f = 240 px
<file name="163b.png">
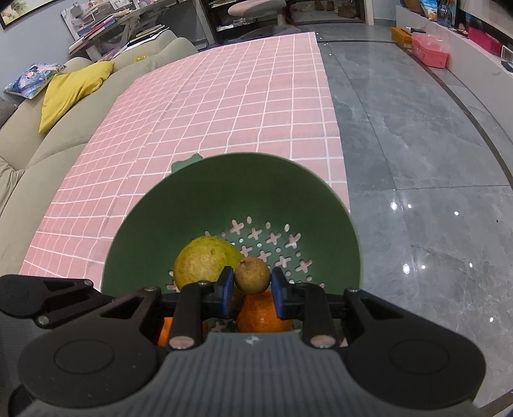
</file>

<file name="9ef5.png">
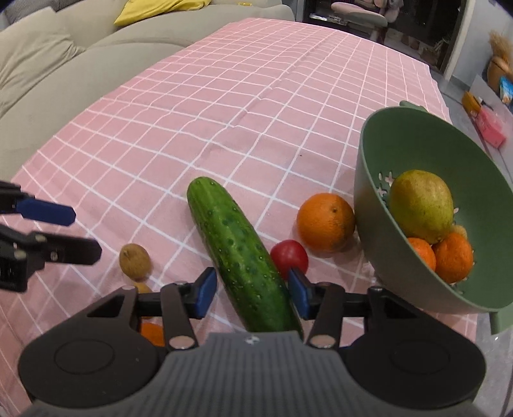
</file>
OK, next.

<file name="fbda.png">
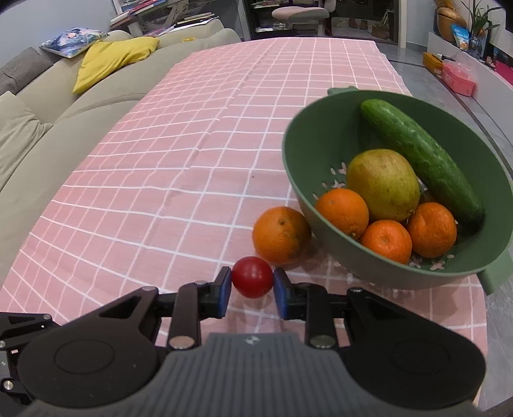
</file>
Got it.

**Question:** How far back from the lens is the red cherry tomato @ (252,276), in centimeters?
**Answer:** The distance from the camera to the red cherry tomato @ (252,276) is 14.3 cm.

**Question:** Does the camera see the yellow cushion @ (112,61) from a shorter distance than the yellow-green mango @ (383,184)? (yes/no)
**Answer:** no

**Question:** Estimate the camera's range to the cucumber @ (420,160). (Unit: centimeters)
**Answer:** The distance from the camera to the cucumber @ (420,160) is 16.2 cm.

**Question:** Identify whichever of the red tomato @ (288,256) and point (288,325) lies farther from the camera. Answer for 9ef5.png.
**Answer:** For the red tomato @ (288,256) versus point (288,325), the deeper object is the red tomato @ (288,256).

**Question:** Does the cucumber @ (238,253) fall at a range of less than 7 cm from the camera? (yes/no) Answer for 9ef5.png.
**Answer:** no

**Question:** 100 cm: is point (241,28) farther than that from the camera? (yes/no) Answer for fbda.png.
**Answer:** yes

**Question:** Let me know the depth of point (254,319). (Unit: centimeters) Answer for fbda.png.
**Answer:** Point (254,319) sits 17.4 cm from the camera.

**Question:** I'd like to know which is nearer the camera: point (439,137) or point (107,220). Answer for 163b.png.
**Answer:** Of point (439,137) and point (107,220), the shallower in depth is point (107,220).

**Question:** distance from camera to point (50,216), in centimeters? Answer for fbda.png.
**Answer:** The photo places point (50,216) at a depth of 31.5 cm.

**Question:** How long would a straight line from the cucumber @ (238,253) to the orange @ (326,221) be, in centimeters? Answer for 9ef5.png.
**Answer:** Measured in 3D, the distance from the cucumber @ (238,253) to the orange @ (326,221) is 6.7 cm.

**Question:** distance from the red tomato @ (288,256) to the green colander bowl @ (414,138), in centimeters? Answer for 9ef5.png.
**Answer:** As the crow flies, the red tomato @ (288,256) to the green colander bowl @ (414,138) is 18.4 cm.

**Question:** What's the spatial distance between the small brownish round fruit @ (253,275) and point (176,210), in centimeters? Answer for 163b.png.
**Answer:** The direct distance between the small brownish round fruit @ (253,275) and point (176,210) works out to 12.3 cm.

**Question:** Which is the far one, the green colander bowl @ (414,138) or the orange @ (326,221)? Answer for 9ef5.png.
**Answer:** When the green colander bowl @ (414,138) and the orange @ (326,221) are compared by camera distance, the farther is the green colander bowl.

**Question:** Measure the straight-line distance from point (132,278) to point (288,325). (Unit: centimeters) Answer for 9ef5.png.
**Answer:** The actual distance between point (132,278) and point (288,325) is close to 12.2 cm.

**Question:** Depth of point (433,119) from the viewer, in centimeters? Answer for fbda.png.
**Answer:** The distance between the lens and point (433,119) is 17.7 cm.

